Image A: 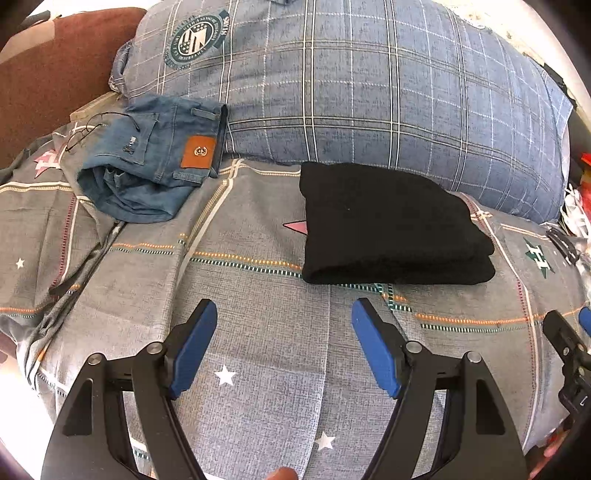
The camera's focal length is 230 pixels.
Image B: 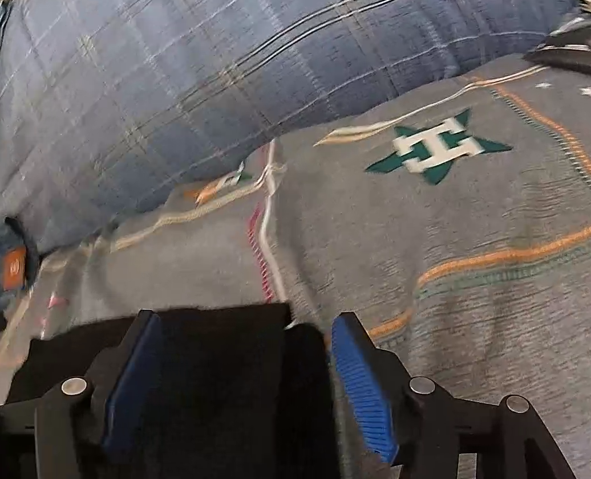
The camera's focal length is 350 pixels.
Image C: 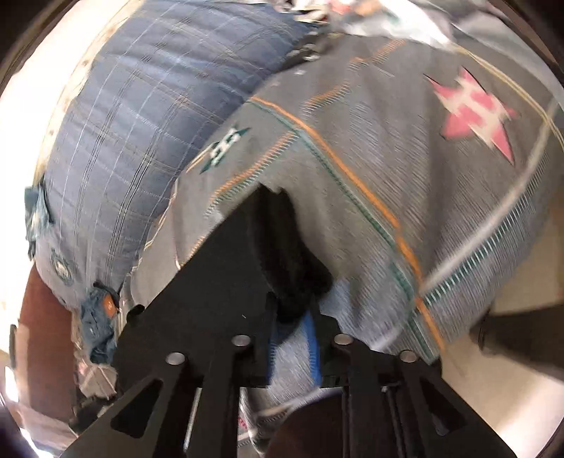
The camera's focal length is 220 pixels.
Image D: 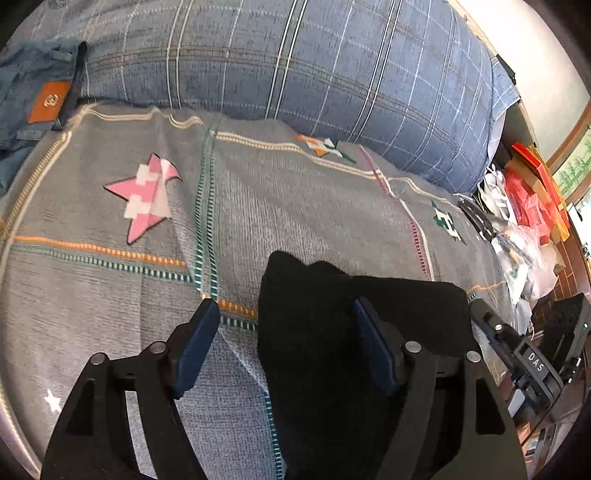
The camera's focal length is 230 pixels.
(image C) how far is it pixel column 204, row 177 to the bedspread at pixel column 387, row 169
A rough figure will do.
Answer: Around 265 mm, point to point.
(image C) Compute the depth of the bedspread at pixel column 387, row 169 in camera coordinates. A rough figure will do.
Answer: It's 135 mm away.
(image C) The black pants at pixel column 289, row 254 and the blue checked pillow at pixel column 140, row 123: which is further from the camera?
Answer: Looks like the blue checked pillow.
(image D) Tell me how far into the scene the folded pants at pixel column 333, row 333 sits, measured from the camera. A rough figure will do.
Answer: Estimated at 124 mm.
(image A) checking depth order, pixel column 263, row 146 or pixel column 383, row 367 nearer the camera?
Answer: Pixel column 383, row 367 is the nearer one.
